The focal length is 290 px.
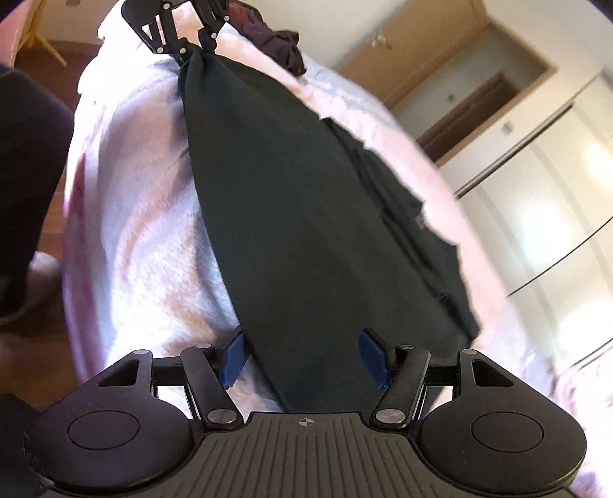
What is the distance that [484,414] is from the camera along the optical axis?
5.1cm

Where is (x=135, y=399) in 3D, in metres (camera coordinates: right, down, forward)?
(-0.043, 0.033, 0.056)

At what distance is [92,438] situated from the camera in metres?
0.040

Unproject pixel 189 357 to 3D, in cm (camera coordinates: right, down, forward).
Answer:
(-4.0, 2.9, 8.4)

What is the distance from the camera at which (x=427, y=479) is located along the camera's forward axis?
0.039 meters

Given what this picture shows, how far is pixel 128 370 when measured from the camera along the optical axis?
7.1 cm

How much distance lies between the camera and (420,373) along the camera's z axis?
0.077m

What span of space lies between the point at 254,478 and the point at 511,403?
0.206 feet

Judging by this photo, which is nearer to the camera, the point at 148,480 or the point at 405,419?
the point at 148,480

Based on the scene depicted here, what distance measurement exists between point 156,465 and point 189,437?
0.034 feet

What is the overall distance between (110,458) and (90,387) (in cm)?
2.7

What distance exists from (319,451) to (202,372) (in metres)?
0.044

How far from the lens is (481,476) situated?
3.6 centimetres

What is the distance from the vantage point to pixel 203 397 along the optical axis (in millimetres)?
64

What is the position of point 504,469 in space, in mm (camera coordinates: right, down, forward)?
(38, 39, 35)

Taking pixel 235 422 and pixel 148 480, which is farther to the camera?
pixel 235 422

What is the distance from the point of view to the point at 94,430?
43 mm

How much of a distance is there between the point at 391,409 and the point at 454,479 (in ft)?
0.083

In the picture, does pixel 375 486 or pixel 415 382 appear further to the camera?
pixel 415 382

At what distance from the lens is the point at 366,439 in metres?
0.051
